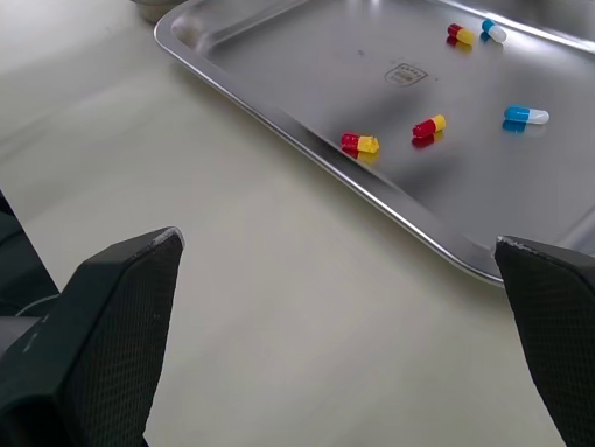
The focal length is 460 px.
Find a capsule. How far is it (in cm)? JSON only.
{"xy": [526, 114], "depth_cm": 22.5}
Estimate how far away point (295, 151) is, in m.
0.24
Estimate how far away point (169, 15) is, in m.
0.31
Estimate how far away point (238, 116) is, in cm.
26.7
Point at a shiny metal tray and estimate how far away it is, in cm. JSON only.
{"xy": [326, 43], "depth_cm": 30.7}
